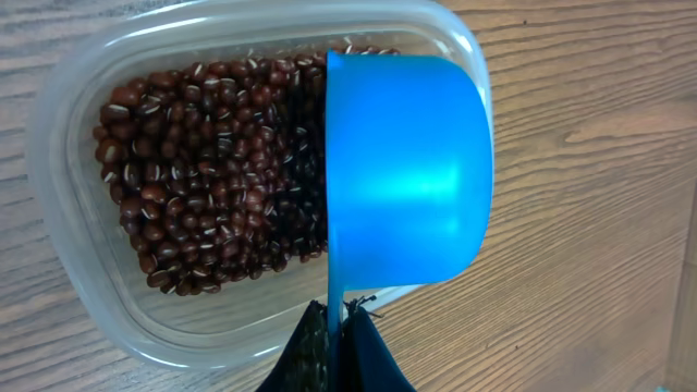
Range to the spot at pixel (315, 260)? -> 21.2cm
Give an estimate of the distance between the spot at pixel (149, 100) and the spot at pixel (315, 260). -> 12.7cm
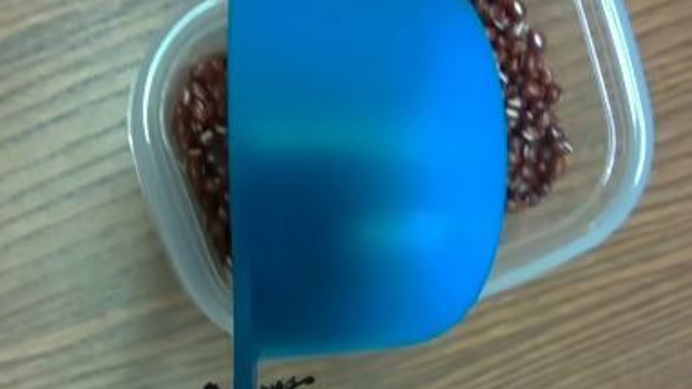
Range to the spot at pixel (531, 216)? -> 22.0cm
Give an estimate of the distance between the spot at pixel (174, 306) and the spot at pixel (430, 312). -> 16.3cm
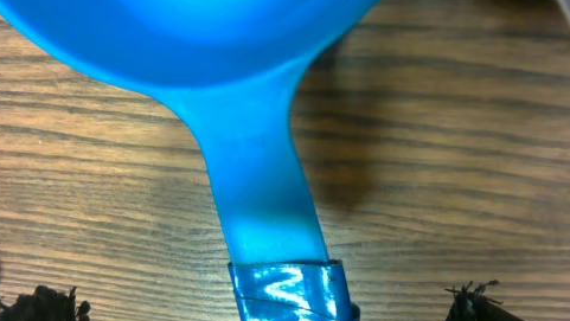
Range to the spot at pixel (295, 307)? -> 8.1cm
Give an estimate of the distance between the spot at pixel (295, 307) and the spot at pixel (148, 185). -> 7.2cm
